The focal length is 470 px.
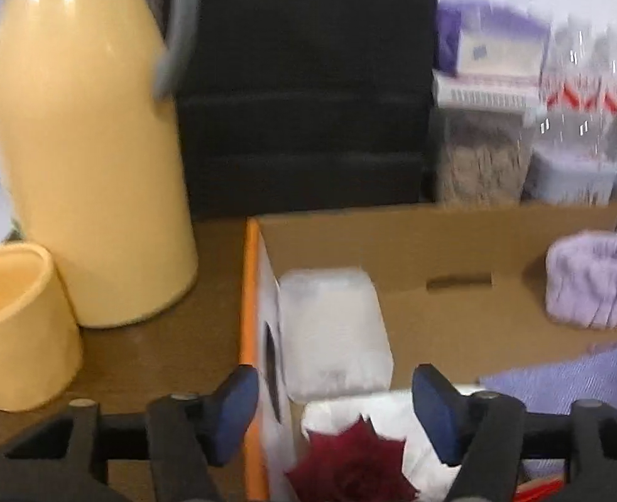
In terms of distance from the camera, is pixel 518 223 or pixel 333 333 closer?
pixel 333 333

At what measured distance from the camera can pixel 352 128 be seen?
43.8 cm

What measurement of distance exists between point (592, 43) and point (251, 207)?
47.6 centimetres

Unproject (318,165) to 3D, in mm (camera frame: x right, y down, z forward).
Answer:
(9, -83, 453)

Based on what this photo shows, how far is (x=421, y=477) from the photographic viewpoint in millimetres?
215

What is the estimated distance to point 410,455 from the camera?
8.89 inches

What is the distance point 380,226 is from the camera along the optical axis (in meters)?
0.336

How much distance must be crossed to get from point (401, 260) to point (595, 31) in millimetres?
441

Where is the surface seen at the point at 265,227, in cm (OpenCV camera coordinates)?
(-3.0, -1.6, 32.7)

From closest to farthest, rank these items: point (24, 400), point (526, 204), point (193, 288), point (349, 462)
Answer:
point (349, 462)
point (24, 400)
point (526, 204)
point (193, 288)

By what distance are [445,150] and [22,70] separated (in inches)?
14.97

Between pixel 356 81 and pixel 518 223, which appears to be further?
pixel 356 81

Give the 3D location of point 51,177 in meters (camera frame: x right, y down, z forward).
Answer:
(-0.165, -0.048, 0.267)

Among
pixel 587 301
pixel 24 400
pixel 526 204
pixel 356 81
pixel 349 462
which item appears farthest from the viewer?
pixel 356 81

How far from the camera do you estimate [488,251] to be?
1.169ft

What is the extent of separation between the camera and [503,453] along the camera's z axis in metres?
0.072

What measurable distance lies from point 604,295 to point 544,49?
23.9cm

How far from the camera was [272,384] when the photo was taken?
0.230m

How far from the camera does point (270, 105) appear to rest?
0.422 meters

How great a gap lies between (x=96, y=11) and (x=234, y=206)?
0.255 meters

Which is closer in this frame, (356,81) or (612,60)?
(356,81)

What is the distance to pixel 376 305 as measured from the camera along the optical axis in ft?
0.978

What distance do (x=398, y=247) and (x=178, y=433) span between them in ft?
0.922
